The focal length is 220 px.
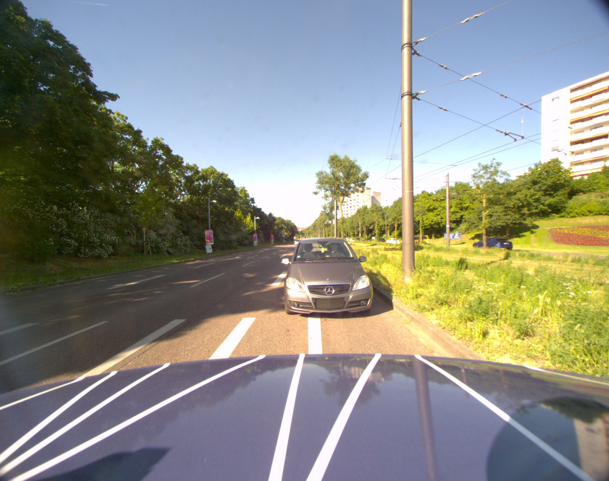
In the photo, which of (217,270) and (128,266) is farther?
(128,266)

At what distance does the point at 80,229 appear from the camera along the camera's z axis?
1408 cm

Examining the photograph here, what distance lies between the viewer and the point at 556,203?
3499cm

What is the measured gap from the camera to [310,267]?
16.3ft

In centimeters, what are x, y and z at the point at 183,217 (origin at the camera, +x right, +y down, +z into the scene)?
(-1484, -275, 2723)

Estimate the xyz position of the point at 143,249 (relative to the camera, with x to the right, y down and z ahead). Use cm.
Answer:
(-1351, 75, 1874)

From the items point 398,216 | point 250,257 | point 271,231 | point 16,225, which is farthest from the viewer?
point 271,231

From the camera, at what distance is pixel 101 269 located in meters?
13.2

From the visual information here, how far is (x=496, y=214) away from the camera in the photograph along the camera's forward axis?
3258cm

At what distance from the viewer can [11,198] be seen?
11.8 metres

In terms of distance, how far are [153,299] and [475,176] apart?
24.3 meters

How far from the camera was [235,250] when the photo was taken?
3303 cm

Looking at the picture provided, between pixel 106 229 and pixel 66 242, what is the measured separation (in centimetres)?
360

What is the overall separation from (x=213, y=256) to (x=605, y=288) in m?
25.2

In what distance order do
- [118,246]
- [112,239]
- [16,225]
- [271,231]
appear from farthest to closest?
[271,231] → [118,246] → [112,239] → [16,225]

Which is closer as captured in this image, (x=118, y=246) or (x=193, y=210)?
(x=118, y=246)

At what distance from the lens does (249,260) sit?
62.0 feet

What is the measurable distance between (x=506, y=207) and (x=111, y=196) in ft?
159

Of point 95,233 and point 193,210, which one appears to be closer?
point 95,233

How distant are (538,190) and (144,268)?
52.9m

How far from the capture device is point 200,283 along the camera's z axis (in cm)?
909

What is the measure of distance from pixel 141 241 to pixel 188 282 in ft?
45.4

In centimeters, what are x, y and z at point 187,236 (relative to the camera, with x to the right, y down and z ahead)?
(-1482, -57, 2835)
